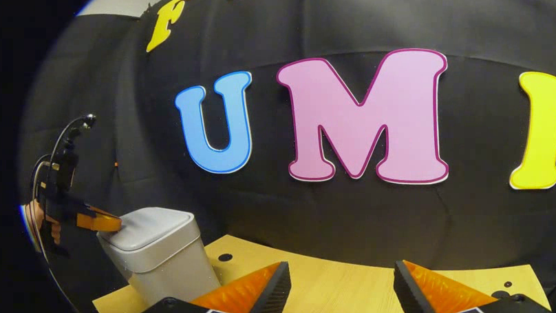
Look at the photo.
Q1. Camera distance of the desk at (360, 303) in cm?
A1. It's 36.8 cm away.

Q2. What distance separates the surface at (360, 89) from the camera in cm?
A2. About 37.4 cm.

Q3. Camera distance of the surface at (252, 183) in cm?
A3. 59.3 cm.

Q4. Checking: how far is the surface at (410, 16) from my camera right now in cm?
A4. That's 28.8 cm.

Q5. Of the surface at (415, 98) and the surface at (301, 55), which is a longer way from the camera?
A5. the surface at (301, 55)

Q6. Measure how far the desk at (360, 303) and the surface at (301, 55) are from each other. Use cm.
A6. Close to 63.6 cm.

Q7. What's the camera's distance to the surface at (263, 238) in cm?
A7. It's roughly 66.2 cm from the lens.

Q8. Check: the surface at (430, 24) nearer than 15 cm to camera?
A8. no

